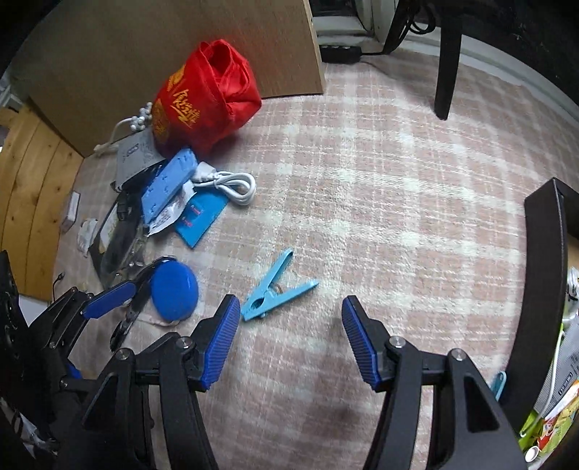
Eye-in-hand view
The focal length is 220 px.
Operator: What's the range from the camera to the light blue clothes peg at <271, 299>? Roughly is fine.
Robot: 6 in
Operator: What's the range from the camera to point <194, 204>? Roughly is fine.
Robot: 7 in
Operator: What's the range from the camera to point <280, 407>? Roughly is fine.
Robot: 5 in
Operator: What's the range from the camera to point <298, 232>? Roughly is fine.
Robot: 6 in
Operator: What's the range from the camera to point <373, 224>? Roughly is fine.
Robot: 6 in
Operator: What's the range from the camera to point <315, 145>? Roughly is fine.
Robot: 7 in
